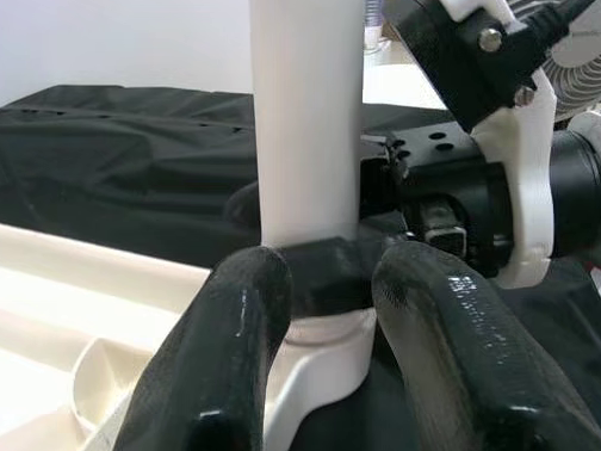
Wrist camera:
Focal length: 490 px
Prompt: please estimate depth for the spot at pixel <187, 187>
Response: 35.4 centimeters

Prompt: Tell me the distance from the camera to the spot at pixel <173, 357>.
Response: 6.4 centimeters

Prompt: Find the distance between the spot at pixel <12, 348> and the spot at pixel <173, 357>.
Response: 18.9 centimeters

